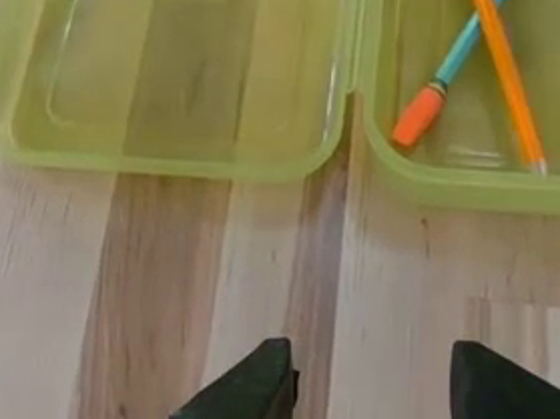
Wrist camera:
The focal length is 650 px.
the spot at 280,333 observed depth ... 23.0 cm
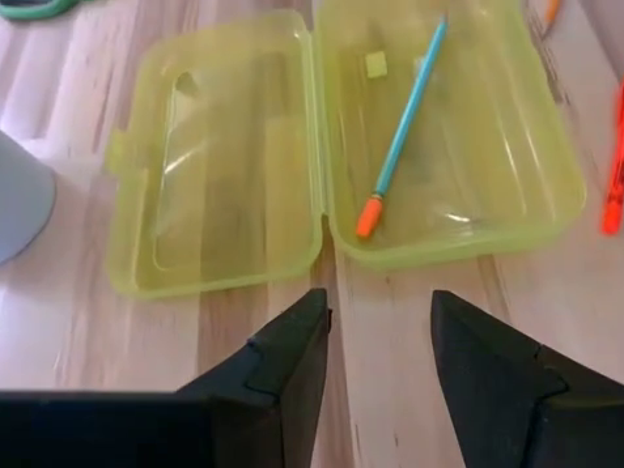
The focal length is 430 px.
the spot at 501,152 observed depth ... 28.0 cm
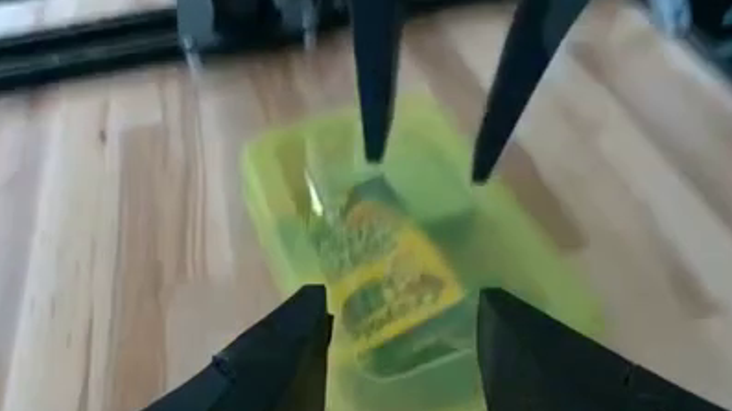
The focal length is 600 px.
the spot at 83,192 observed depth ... 43.3 cm
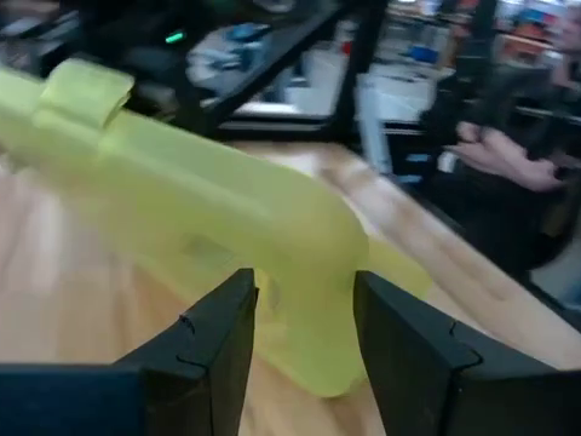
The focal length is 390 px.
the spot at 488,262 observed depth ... 41.9 cm
